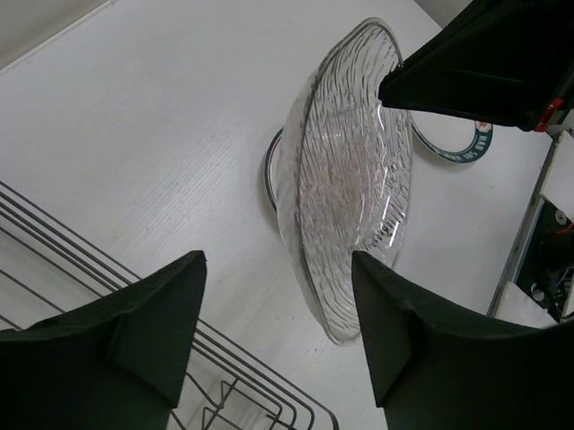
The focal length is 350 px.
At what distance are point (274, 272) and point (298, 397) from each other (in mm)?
150

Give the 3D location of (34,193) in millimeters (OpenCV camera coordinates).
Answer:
(-268, -28, 365)

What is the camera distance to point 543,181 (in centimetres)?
66.7

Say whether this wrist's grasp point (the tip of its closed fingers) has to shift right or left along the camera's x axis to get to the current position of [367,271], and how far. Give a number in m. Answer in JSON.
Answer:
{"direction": "right", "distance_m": 0.033}

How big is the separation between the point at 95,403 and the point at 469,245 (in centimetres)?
60.1

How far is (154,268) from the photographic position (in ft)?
1.28

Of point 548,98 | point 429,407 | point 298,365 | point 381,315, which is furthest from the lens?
point 298,365

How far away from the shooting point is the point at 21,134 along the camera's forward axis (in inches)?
14.70

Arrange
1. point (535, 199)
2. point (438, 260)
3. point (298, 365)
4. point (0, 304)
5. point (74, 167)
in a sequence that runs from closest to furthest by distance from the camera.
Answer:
1. point (0, 304)
2. point (74, 167)
3. point (298, 365)
4. point (438, 260)
5. point (535, 199)

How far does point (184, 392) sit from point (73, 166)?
275 mm

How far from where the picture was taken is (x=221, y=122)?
0.46 metres

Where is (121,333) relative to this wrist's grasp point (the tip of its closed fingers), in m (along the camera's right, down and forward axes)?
(-0.029, 0.007, -0.078)

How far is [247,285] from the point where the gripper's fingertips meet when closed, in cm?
28.5

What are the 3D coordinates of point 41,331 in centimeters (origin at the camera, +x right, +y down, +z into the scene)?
(-4.7, 2.1, 6.6)

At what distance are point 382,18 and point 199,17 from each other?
0.33m

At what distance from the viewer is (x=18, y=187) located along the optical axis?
361 millimetres

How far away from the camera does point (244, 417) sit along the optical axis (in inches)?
15.21

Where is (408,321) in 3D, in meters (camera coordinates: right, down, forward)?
(0.028, 0.024, 0.084)

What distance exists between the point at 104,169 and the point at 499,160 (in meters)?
0.65

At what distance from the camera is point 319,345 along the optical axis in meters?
0.44

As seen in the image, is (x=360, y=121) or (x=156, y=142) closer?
(x=360, y=121)

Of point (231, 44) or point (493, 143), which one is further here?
point (493, 143)

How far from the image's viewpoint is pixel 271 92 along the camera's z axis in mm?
500

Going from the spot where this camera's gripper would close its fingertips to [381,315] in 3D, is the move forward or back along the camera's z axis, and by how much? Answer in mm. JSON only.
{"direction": "back", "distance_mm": 44}

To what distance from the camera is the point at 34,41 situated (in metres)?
0.40

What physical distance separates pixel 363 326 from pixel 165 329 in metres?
0.07

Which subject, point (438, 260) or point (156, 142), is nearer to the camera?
point (156, 142)
